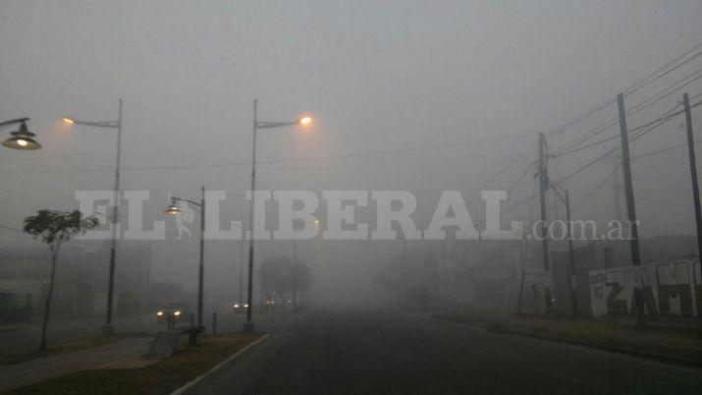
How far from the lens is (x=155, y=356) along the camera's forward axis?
56.3 ft

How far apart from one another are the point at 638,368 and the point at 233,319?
3655cm

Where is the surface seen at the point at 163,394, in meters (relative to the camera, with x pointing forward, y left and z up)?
(10.48, 3.09, -3.25)

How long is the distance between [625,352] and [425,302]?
59106mm

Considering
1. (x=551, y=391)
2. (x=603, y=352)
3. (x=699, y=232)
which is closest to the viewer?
(x=551, y=391)

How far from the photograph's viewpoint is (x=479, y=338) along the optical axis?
80.4 ft

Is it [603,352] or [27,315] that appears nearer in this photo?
[603,352]

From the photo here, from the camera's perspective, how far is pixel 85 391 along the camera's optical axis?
10.8 meters

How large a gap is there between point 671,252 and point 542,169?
36.4 meters

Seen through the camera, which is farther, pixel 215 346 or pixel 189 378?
pixel 215 346

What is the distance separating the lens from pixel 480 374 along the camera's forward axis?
42.9ft

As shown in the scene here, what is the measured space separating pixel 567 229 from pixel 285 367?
33.7 metres

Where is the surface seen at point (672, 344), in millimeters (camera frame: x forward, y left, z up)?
(19297, -9744, -4455)

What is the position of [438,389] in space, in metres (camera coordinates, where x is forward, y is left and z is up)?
(11.14, -1.53, -3.36)

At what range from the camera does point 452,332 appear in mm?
28266

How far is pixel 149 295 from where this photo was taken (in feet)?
258

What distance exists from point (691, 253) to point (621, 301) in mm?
26075

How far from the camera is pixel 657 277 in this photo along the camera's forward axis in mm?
36031

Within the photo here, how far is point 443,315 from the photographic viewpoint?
4578cm

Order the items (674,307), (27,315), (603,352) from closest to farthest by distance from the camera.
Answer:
1. (603,352)
2. (674,307)
3. (27,315)

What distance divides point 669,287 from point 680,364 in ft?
68.0

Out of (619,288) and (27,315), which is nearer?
(619,288)

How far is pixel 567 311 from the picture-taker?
4588 cm
